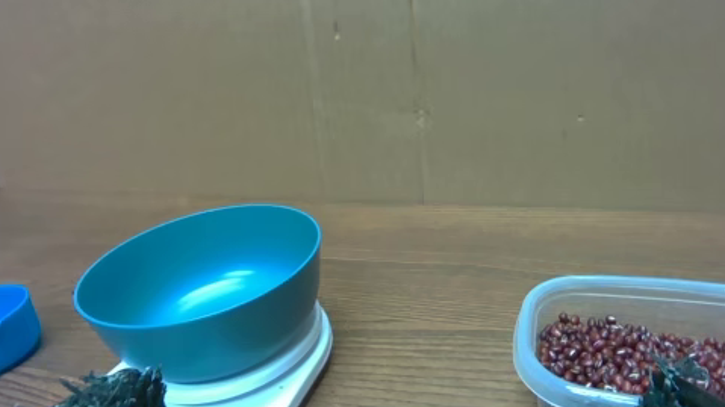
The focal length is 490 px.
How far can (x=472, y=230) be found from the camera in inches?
22.50

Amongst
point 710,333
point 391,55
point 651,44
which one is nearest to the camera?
point 710,333

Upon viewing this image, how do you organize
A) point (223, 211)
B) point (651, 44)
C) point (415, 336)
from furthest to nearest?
point (651, 44) > point (223, 211) > point (415, 336)

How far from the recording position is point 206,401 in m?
0.32

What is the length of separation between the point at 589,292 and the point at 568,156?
295 mm

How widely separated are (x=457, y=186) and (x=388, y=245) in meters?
0.14

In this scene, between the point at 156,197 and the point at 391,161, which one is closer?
the point at 391,161

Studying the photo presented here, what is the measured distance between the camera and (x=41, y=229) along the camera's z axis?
74.9 centimetres

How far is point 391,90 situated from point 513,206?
0.21 m

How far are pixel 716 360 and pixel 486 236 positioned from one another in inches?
11.51

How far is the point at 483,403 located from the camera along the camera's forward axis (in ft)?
1.08

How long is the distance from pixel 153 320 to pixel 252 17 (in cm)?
42.0

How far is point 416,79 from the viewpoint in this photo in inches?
23.72

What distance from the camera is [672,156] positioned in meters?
0.53

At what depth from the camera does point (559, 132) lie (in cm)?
56.3

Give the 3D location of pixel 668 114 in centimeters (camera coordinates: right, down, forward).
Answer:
(33.6, -9.9, 51.2)

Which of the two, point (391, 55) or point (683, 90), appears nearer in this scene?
point (683, 90)

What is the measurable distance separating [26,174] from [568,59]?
926 millimetres

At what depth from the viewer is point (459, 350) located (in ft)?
1.25

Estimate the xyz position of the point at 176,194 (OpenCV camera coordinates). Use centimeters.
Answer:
(-29.8, -1.4, 81.9)

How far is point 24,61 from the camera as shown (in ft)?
2.70

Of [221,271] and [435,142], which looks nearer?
[221,271]

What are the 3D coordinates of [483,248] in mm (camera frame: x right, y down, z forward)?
(133, 50, 529)
